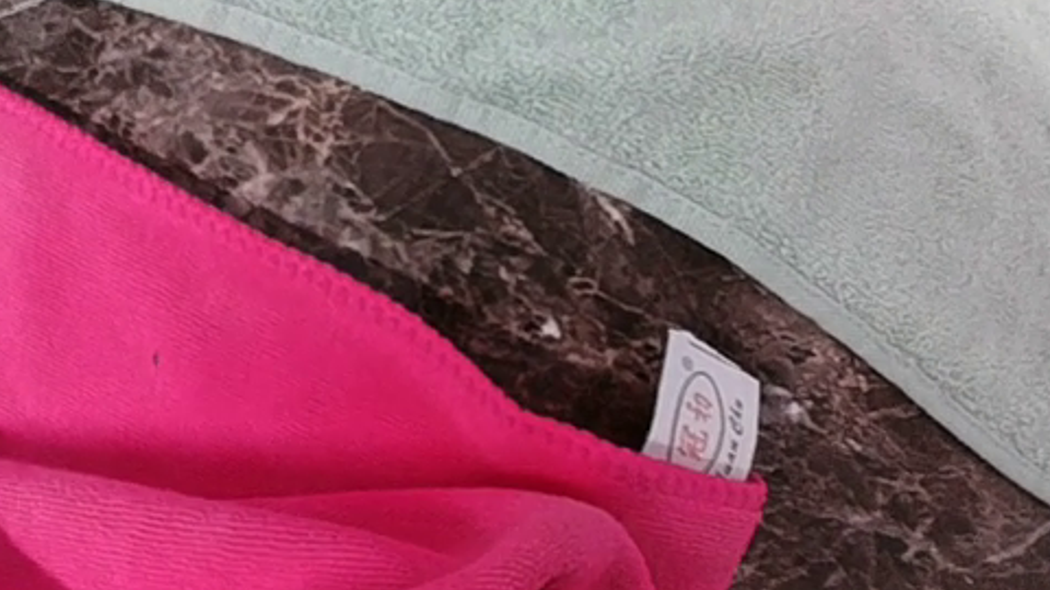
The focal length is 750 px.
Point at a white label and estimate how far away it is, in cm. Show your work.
Position in the image: (709, 398)
Edges: (694, 471), (719, 354)
Size in pixels = sqrt((719 - 694)^2 + (471 - 354)^2) = 120 px
Actual size: about 2.6 cm
Distance = focal length * actual size / size in pixels = 750 * 2.6 / 120 = 16.2 cm
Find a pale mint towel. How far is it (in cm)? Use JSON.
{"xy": [884, 73], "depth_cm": 15.3}
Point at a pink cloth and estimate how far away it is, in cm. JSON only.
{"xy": [141, 481], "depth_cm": 14.8}
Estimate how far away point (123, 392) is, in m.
0.15
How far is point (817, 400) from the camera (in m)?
0.16
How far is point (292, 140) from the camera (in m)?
0.15
